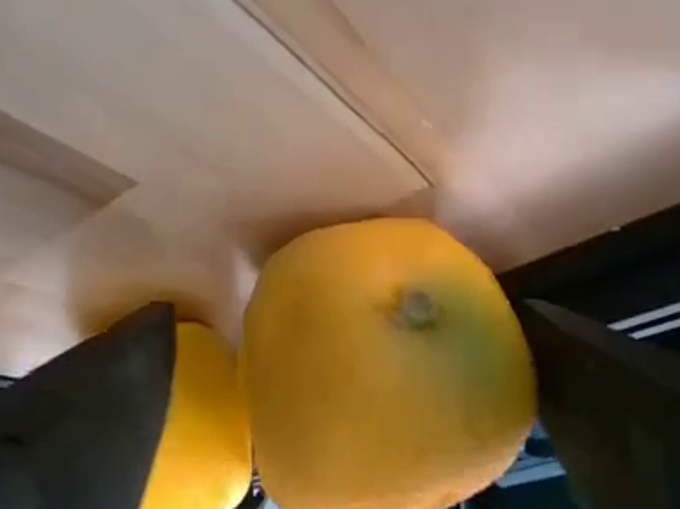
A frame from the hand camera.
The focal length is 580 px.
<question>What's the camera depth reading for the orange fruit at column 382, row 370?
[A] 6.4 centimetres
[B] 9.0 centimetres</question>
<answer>[B]</answer>
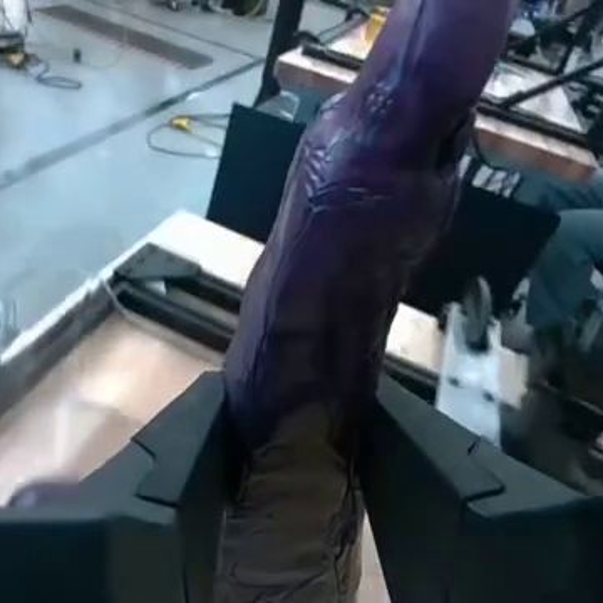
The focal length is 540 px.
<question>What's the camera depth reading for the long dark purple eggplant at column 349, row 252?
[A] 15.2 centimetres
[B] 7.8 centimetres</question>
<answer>[B]</answer>
